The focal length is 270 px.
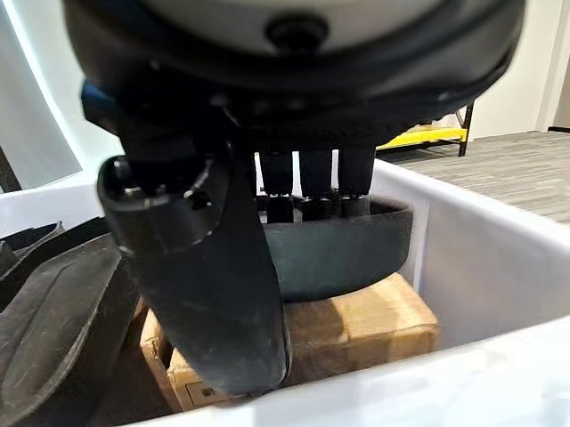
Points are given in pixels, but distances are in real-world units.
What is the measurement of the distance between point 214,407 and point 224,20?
0.362 ft

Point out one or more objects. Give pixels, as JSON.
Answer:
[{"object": "brown cardboard package", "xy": [357, 330]}]

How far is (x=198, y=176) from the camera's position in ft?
0.197

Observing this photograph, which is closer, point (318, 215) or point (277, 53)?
point (277, 53)

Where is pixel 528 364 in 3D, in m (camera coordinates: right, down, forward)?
(0.094, 0.055, 0.103)

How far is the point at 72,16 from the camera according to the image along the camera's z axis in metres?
0.043

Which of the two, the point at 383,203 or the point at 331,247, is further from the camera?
the point at 383,203

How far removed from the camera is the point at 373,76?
49 millimetres

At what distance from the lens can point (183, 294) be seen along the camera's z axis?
6.4 cm

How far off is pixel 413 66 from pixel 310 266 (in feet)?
0.192

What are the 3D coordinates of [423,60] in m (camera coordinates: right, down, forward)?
(0.024, -0.029, 0.048)

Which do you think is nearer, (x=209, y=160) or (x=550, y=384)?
(x=209, y=160)

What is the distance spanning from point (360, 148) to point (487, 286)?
6.21 inches

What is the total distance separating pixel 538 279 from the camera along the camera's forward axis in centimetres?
14.9

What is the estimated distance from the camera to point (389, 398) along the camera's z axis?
9.3 centimetres

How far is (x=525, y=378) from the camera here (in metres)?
0.099

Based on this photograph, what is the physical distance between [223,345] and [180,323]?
14 millimetres

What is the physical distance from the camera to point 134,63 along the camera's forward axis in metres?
0.047
